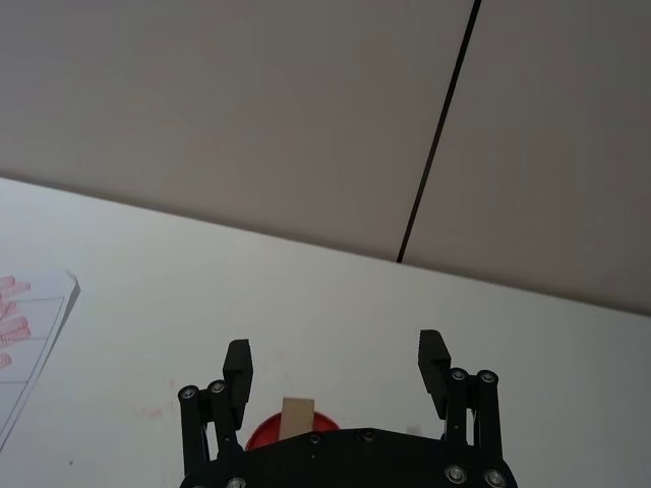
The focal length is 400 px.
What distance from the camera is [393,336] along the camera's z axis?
1.021ft

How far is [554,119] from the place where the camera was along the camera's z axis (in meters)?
0.259

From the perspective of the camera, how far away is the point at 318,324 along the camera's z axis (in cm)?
31.2

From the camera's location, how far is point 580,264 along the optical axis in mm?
328

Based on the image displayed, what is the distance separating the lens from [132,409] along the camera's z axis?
0.834 ft

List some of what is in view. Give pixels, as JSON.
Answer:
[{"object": "stamp", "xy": [297, 416]}]

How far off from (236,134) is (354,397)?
222mm

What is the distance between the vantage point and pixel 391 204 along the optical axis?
0.334m

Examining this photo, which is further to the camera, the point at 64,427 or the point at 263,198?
the point at 263,198

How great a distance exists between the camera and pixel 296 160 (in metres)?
0.328

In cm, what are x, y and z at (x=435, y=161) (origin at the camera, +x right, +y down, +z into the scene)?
(8.4, -6.2, 29.8)

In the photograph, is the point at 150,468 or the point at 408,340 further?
the point at 408,340

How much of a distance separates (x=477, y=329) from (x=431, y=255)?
75mm

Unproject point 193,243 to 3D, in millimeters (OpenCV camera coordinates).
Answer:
(-117, -1, 362)

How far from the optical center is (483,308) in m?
0.334

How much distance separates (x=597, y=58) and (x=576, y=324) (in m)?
0.207

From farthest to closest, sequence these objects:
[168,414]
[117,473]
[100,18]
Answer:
[100,18] → [168,414] → [117,473]

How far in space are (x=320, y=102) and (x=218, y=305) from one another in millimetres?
174
